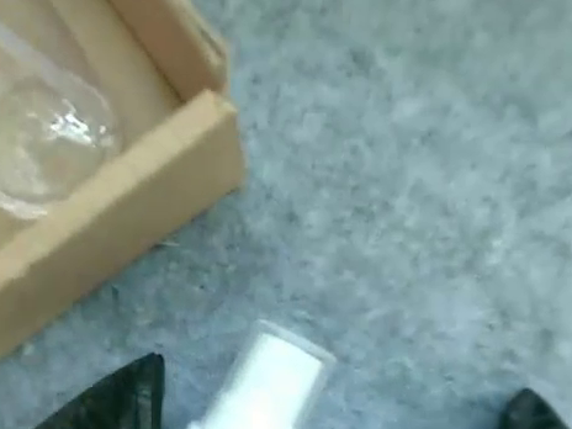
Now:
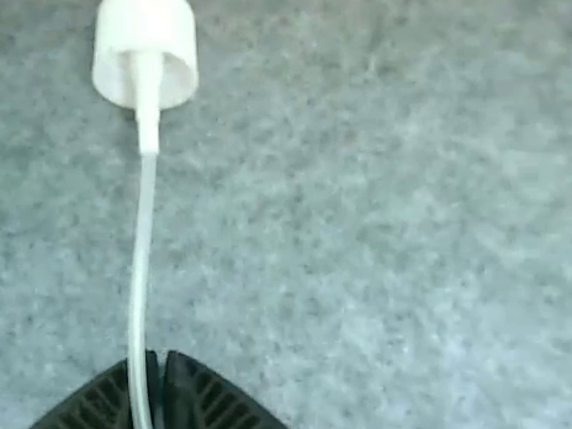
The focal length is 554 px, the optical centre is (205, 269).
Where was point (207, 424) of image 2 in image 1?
on the gripper
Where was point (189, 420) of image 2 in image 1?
on the gripper
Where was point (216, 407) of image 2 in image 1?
on the gripper
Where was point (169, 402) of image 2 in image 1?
on the gripper
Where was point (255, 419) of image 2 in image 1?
on the gripper
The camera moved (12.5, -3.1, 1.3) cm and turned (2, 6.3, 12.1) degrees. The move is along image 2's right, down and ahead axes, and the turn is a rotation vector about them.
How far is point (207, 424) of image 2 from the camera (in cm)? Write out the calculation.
In image 1: it moves with the camera, so can't triangulate
Depth ≈ 10.2 cm
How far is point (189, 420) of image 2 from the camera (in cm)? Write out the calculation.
In image 1: it moves with the camera, so can't triangulate
Depth ≈ 11.0 cm
